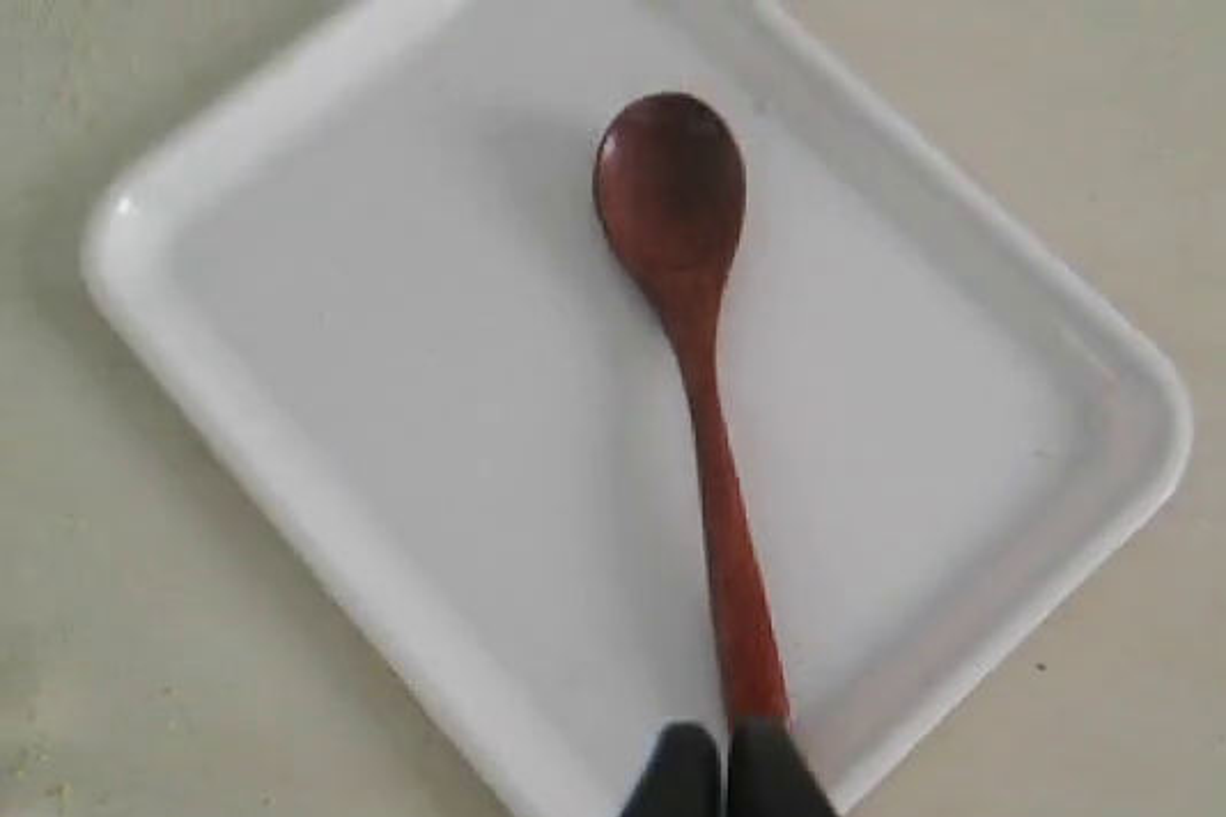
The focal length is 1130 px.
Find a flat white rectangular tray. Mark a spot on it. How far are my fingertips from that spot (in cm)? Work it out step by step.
Where the fingertips would meet: at (724, 802), depth ≈ 12.0 cm
Flat white rectangular tray: at (297, 345), depth ≈ 31.5 cm
Ahead = object depth - fingertip depth = 31.5 - 12.0 = 19.5 cm
Right of the fingertips ≈ -11.9 cm
Down from the fingertips ≈ -7.5 cm
Distance = √(ahead² + right² + down²) = √(19.5² + (-11.9)² + (-7.5)²) = 24.0 cm
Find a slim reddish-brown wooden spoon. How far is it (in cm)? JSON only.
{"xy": [712, 437], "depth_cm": 29.9}
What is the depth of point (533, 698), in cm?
28.4
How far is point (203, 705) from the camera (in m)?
0.288
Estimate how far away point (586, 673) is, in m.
0.286
